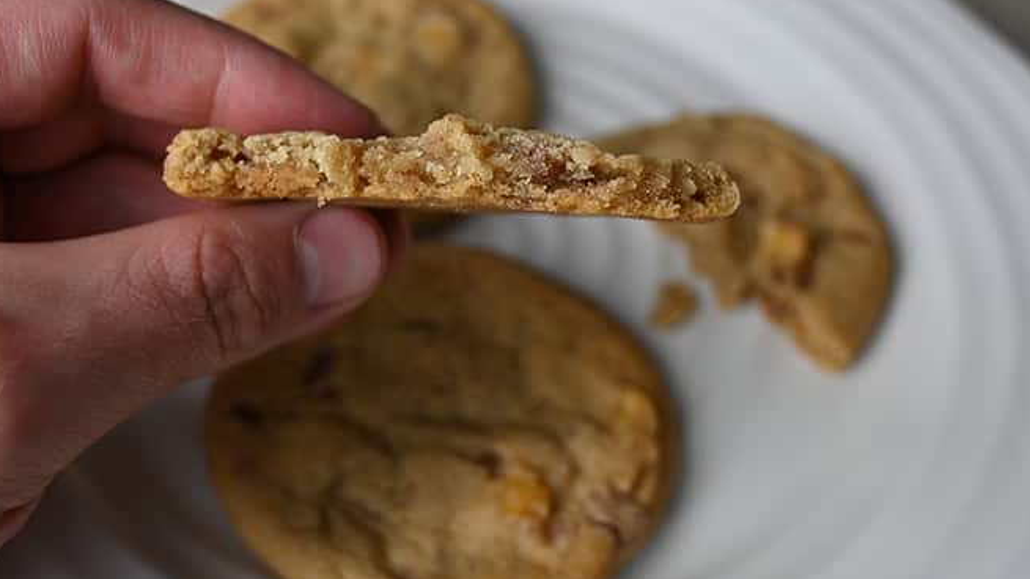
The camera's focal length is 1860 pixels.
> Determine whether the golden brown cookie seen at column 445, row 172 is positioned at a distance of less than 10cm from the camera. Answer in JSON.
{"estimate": false}
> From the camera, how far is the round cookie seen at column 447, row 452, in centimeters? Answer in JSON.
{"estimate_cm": 35.6}
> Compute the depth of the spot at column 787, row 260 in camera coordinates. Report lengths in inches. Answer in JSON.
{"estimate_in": 15.2}
